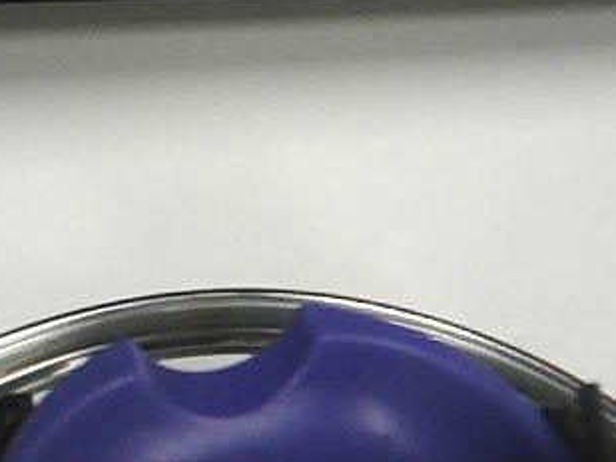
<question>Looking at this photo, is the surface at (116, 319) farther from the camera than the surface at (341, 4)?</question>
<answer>No.</answer>
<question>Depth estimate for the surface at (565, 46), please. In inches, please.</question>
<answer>~18.4 inches.</answer>
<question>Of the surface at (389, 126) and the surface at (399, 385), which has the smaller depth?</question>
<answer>The surface at (399, 385).</answer>
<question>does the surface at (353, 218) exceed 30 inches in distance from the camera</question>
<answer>No.</answer>
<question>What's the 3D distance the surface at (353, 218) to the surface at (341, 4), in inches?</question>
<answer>~4.0 inches.</answer>
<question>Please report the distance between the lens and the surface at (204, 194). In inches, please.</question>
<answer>~16.8 inches.</answer>
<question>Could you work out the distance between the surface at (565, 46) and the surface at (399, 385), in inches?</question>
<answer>~15.4 inches.</answer>
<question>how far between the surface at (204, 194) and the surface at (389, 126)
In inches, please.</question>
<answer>~3.6 inches.</answer>
